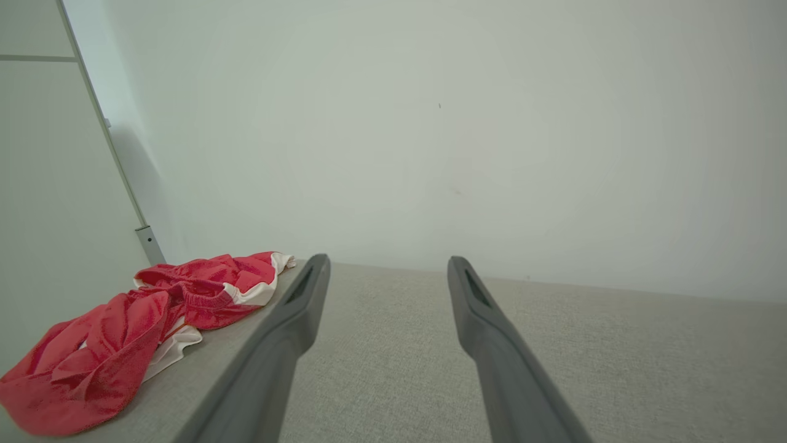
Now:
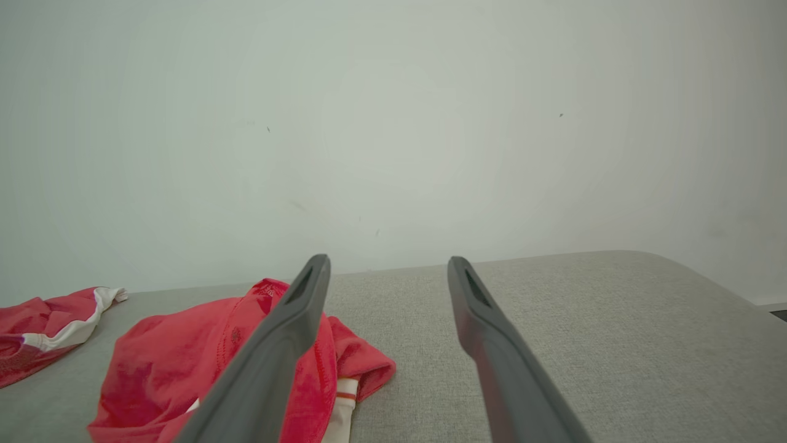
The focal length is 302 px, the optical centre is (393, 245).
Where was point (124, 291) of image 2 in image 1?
[293, 259]
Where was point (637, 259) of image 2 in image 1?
out of view
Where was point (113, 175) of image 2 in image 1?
[288, 146]
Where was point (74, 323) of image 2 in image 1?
[261, 285]
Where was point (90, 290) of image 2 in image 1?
[267, 254]
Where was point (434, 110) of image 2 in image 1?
[669, 76]
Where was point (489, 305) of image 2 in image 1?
on the gripper
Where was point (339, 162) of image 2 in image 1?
[517, 142]
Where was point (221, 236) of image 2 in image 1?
[374, 213]
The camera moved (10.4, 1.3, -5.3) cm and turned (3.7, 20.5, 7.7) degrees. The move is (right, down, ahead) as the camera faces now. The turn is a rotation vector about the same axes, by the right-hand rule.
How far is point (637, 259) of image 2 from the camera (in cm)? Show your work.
Match in image 1: out of view, so can't triangulate
Depth by eye ~ 41.4 cm
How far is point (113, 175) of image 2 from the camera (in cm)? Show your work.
Match in image 1: (288, 146)
Lens distortion: too large to triangulate
Depth by eye ~ 65.3 cm
